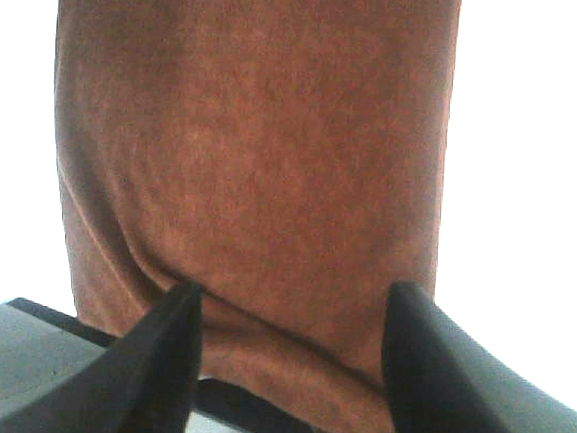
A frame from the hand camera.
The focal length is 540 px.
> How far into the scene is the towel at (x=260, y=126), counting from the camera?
Its depth is about 36.2 cm.
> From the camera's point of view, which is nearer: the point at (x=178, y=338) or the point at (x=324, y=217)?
Should be the point at (x=178, y=338).
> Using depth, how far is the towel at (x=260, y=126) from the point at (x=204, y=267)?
10.8 cm
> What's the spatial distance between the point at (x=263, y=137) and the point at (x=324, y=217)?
About 6.9 cm.
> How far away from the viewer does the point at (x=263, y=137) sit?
Maybe 36.2 cm.
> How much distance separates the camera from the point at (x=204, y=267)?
The depth is 38.8 cm.
